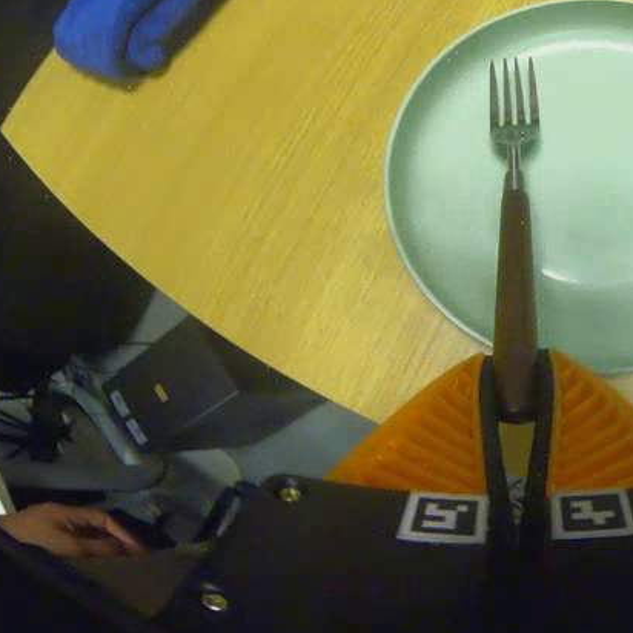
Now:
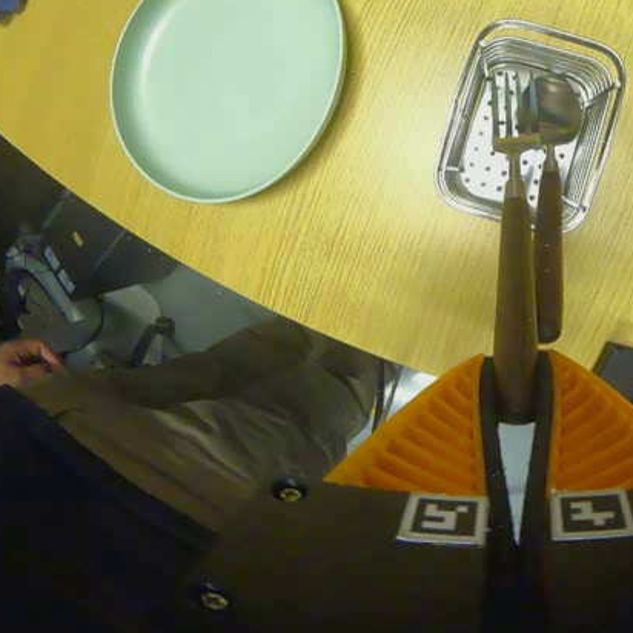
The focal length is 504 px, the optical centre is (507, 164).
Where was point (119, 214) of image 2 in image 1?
[364, 389]
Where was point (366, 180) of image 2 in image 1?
out of view
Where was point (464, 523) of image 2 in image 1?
on the gripper
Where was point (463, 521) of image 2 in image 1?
on the gripper
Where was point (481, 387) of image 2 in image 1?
on the gripper
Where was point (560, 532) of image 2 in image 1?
on the gripper
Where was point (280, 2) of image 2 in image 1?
out of view
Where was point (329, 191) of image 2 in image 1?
out of view
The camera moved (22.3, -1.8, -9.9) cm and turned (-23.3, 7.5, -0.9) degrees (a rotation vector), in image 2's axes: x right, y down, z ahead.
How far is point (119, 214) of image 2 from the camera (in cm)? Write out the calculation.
In image 1: (364, 389)
Lens distortion: too large to triangulate
Depth ≈ 31.9 cm
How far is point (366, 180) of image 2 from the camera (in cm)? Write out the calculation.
In image 1: out of view, so can't triangulate
Depth ≈ 31.9 cm
